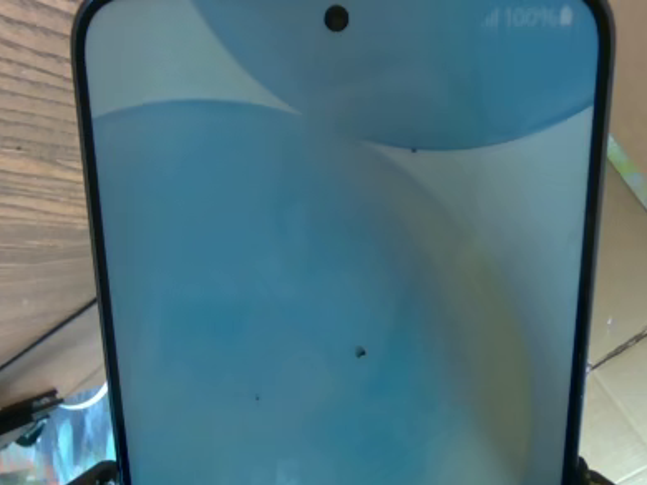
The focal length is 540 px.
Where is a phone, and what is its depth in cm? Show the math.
Pixel: (342, 150)
Edge pixels: (100, 298), (589, 298)
Apparent span = 589 - 100 = 489 px
True span ~ 7.4 cm
Distance = focal length * true span / apparent span = 540 * 7.4 / 489 = 8.2 cm
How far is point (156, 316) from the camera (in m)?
0.08
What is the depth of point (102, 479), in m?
0.08
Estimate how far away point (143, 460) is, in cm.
8.7
